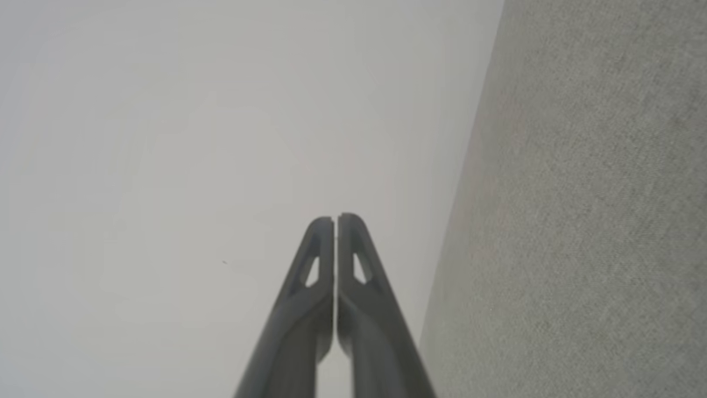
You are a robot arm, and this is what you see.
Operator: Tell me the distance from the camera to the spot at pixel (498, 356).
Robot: Approximately 335 mm.
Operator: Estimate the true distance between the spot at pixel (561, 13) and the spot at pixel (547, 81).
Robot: Approximately 40 mm.
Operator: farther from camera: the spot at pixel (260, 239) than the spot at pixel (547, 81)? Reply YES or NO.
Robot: YES.
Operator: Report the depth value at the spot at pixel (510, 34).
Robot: Approximately 338 mm.
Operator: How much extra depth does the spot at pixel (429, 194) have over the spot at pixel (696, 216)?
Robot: Approximately 461 mm.
